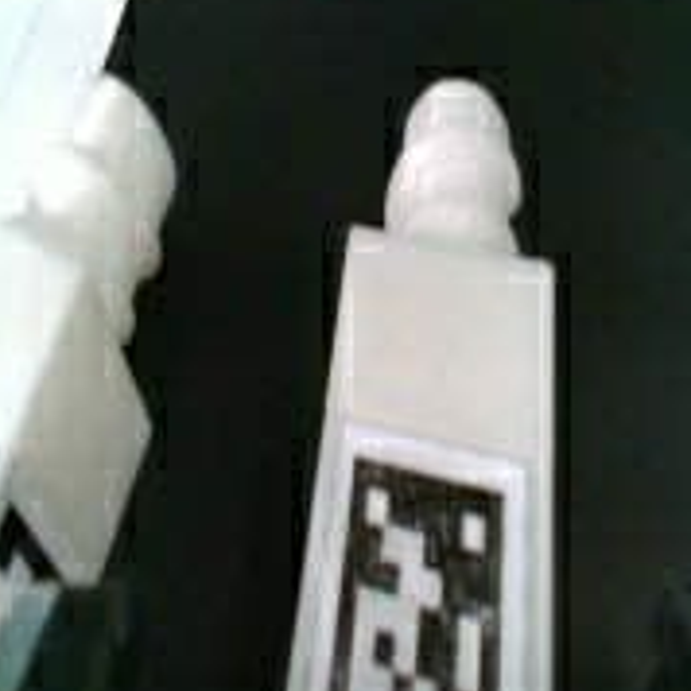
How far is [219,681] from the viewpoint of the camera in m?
0.105

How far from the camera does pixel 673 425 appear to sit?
0.373 ft

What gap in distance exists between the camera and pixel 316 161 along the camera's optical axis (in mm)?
139

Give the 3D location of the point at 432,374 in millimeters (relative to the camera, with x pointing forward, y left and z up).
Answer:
(87, -12, -2)

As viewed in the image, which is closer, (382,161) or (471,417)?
(471,417)

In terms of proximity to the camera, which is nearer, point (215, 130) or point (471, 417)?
point (471, 417)

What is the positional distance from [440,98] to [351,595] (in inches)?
2.23

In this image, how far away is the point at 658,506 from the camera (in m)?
0.109

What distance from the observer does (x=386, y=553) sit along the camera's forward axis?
0.079 metres

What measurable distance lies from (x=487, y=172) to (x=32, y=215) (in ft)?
0.260

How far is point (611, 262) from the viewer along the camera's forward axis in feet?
0.412

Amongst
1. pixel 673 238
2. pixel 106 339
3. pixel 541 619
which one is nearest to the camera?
pixel 541 619

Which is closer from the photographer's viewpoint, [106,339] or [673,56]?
[106,339]

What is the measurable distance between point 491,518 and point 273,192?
75 mm

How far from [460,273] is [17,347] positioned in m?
0.066

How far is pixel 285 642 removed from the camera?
0.106 meters

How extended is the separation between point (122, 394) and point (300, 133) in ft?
0.180

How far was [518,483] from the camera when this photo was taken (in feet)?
0.264

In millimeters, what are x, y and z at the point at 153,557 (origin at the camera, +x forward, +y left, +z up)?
(113, 35, -21)

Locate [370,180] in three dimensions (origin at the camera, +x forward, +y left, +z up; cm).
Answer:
(13.7, -0.6, 2.1)

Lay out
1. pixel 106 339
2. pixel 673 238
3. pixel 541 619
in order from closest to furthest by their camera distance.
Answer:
pixel 541 619 → pixel 106 339 → pixel 673 238

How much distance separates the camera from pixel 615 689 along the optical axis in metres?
0.100
